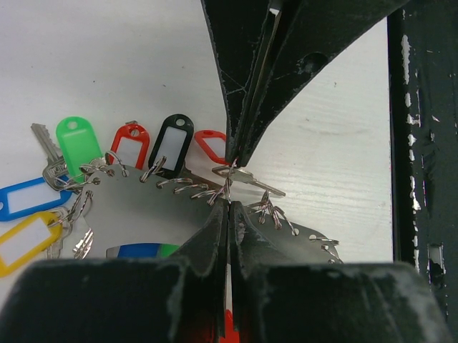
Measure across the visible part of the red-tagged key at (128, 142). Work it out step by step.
True span ≈ 2.4 cm
Edges: (115, 138), (147, 148)
Apparent span = √((147 − 115)² + (148 − 138)²) = 34 px
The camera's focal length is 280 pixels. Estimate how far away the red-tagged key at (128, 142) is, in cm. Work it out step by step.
Depth = focal length × true span ÷ apparent span = 280 × 2.4 ÷ 34 = 19.8 cm
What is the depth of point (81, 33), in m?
0.21
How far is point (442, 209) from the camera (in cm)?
19.6
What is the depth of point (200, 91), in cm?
20.5
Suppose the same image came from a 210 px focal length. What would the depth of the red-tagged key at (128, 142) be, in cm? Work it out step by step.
Depth = focal length × true span ÷ apparent span = 210 × 2.4 ÷ 34 = 14.8 cm
